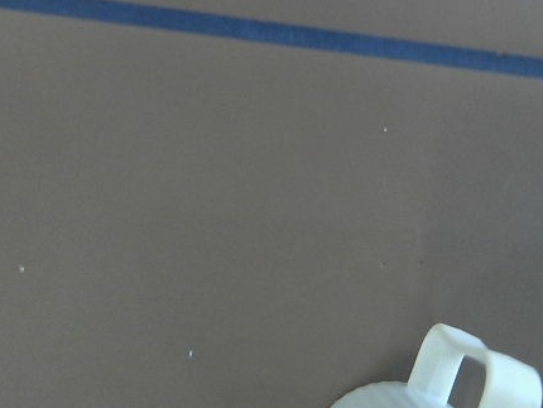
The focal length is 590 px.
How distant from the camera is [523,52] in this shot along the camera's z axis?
0.262 m

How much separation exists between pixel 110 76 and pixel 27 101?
36 mm

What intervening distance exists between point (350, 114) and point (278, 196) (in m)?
0.049

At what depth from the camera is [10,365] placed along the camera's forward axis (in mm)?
254

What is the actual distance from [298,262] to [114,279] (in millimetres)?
79

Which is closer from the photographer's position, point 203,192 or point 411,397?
point 411,397

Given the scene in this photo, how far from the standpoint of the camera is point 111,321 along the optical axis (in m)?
0.256

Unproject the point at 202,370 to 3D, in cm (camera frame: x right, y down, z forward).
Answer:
(-2.9, 7.1, 25.5)

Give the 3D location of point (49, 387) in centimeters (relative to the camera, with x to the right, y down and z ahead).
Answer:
(-9.2, 7.6, 25.4)

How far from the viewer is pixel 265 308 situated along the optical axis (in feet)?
0.842

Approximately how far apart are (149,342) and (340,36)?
0.518 ft

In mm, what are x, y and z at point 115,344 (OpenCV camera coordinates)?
(-65, 59, 255)

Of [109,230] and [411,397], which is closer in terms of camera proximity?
[411,397]

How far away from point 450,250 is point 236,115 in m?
0.112

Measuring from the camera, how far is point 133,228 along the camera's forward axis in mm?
257

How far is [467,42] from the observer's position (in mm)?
262

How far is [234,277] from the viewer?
25.7cm

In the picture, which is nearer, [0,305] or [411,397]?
[411,397]

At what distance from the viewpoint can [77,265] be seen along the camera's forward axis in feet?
0.841

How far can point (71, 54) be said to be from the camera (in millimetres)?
260

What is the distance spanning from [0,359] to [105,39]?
142mm
